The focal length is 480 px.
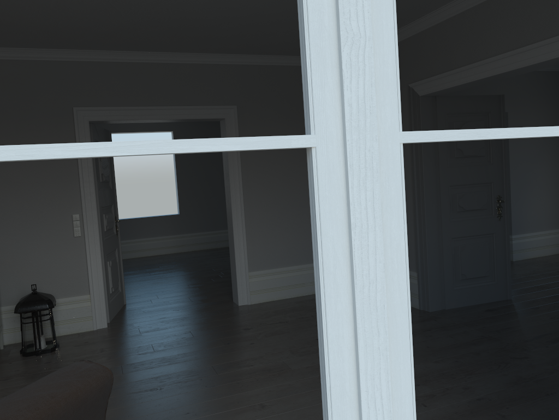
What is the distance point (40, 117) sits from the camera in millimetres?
4620

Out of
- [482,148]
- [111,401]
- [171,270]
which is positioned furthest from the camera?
[171,270]

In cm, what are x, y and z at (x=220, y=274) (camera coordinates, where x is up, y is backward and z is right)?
(-101, -721, -88)

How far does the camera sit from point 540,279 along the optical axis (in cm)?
566

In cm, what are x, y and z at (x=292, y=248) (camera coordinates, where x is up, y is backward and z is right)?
(-48, -561, 15)

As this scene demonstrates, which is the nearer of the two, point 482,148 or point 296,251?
point 482,148

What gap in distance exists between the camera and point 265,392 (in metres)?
3.18

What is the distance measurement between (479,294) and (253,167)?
106 inches

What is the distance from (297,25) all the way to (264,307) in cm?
287

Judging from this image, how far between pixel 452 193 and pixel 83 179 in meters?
3.61

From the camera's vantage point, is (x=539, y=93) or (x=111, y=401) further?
(x=539, y=93)

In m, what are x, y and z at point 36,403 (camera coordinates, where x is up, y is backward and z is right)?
(-0.59, -1.44, -0.72)

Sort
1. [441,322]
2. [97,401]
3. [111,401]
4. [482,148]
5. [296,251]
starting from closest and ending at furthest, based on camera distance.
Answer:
1. [97,401]
2. [111,401]
3. [441,322]
4. [482,148]
5. [296,251]

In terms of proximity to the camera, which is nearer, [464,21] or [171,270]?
[464,21]

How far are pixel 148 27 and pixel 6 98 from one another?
1.58 metres

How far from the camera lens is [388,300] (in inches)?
29.5

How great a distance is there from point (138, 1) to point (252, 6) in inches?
33.8

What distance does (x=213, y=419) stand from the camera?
287 centimetres

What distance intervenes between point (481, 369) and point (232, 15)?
3.27m

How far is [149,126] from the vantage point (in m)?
9.50

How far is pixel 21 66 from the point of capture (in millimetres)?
4544

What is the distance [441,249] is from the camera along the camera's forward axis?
4713 millimetres

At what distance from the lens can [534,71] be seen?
22.5 feet
